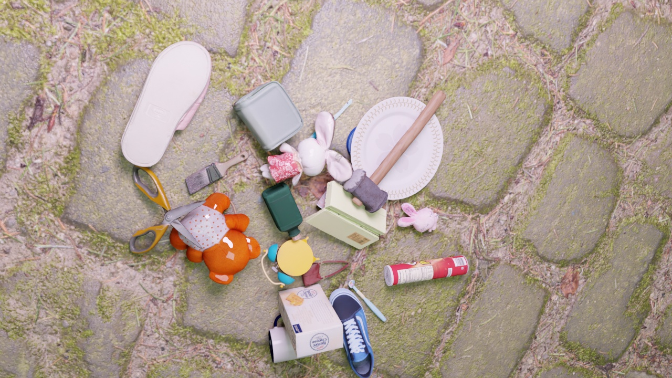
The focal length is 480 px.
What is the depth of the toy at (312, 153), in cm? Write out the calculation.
Edges: (259, 168), (352, 168)
Physical size across the line of sight ~ 20.2 cm
Apparent size = 352 - 259 = 93 px
Depth = focal length * physical size / apparent size = 480 * 20.2 / 93 = 104.3 cm
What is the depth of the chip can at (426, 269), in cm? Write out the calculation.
Edges: (384, 276), (468, 264)
Physical size across the line of sight ~ 21.9 cm
Apparent size = sqrt((468 - 384)**2 + (276 - 264)**2) = 85 px
Depth = focal length * physical size / apparent size = 480 * 21.9 / 85 = 123.7 cm
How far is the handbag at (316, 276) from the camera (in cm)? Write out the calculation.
Edges: (303, 281), (348, 262)
Physical size across the line of sight ~ 12.0 cm
Apparent size = sqrt((348 - 303)**2 + (281 - 262)**2) = 49 px
Depth = focal length * physical size / apparent size = 480 * 12.0 / 49 = 117.6 cm
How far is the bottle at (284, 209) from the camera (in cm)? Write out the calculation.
Edges: (273, 185), (296, 236)
Physical size across the line of sight ~ 12.6 cm
Apparent size = sqrt((296 - 273)**2 + (236 - 185)**2) = 56 px
Depth = focal length * physical size / apparent size = 480 * 12.6 / 56 = 108.0 cm
